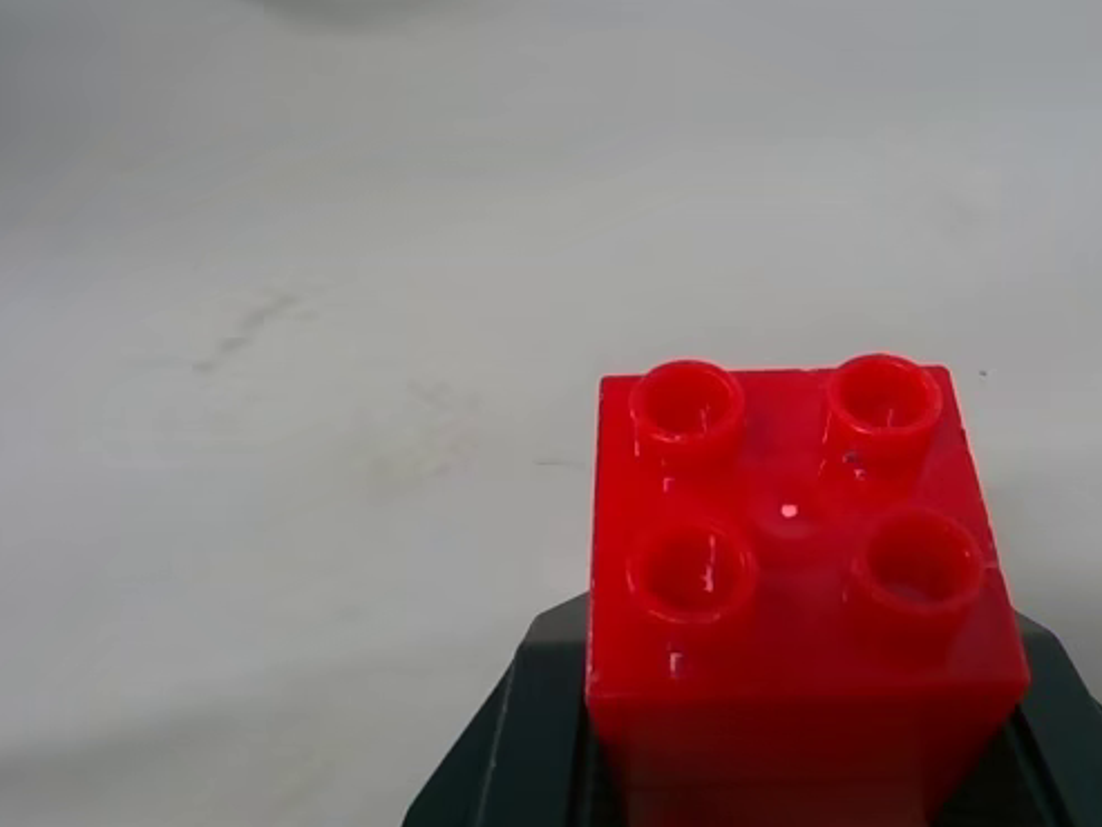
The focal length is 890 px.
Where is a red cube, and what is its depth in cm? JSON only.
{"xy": [810, 662], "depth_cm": 6.4}
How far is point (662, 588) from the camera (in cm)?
6.6
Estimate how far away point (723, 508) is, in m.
0.07
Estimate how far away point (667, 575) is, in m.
0.07
